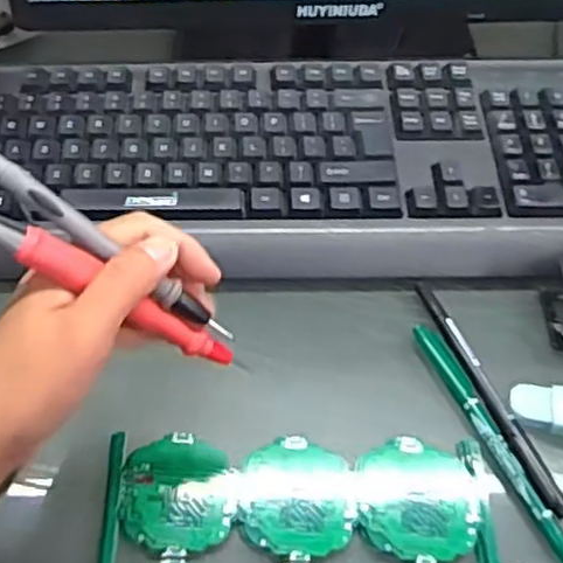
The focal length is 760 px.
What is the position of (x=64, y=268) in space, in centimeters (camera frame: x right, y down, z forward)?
(-8.6, -0.6, 29.5)

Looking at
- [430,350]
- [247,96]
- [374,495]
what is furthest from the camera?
[247,96]

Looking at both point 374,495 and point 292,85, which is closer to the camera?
point 374,495

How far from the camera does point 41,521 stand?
0.40 metres

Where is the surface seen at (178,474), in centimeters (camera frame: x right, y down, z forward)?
(-5.4, 9.6, 40.0)

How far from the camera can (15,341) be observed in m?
0.29

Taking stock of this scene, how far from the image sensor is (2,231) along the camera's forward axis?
0.28m

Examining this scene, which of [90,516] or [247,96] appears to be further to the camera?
[247,96]

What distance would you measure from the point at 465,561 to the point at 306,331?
0.14 m

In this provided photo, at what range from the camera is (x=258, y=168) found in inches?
18.77

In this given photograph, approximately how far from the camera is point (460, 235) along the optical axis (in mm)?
466

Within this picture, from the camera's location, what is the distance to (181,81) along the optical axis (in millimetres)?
500

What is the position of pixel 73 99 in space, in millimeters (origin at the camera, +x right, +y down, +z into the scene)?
(-139, -121, 487)

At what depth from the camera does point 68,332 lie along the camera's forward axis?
11.24 inches

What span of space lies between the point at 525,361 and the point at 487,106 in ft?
0.56

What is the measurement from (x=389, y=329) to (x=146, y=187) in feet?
0.55

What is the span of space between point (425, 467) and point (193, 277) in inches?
6.29

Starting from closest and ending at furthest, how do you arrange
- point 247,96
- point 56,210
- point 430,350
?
1. point 56,210
2. point 430,350
3. point 247,96

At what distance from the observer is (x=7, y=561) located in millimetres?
387

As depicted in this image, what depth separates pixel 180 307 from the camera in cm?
32.8

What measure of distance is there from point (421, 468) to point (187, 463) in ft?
0.39

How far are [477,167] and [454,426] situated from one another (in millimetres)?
164
